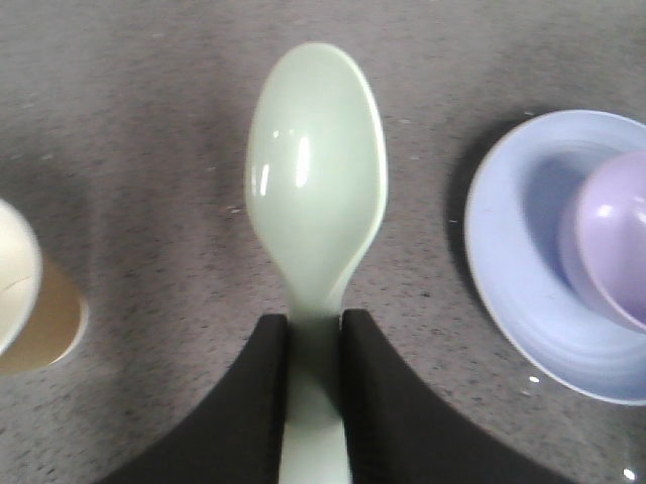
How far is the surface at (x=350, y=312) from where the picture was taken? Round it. 12 cm
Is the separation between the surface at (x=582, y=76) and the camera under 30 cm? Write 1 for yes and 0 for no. 0
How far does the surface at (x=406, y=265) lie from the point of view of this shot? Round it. 37 cm
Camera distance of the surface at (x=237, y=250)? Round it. 36 cm
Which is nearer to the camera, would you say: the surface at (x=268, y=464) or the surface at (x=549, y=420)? the surface at (x=268, y=464)
